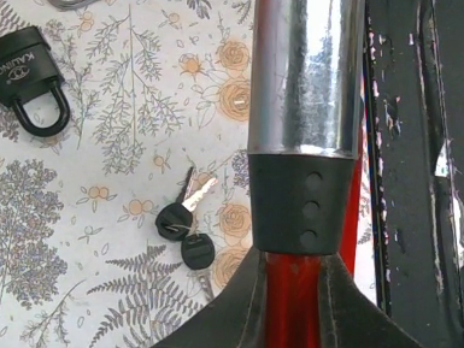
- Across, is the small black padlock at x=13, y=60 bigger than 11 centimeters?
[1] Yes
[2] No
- [2]
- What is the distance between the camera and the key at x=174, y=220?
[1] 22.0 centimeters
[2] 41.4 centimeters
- [2]
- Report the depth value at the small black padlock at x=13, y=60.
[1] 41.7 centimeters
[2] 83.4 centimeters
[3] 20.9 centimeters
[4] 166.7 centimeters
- [1]
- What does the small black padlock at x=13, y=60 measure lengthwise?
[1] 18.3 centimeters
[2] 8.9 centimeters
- [2]
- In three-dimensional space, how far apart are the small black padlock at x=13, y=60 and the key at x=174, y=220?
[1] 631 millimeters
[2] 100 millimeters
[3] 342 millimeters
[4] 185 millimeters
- [4]
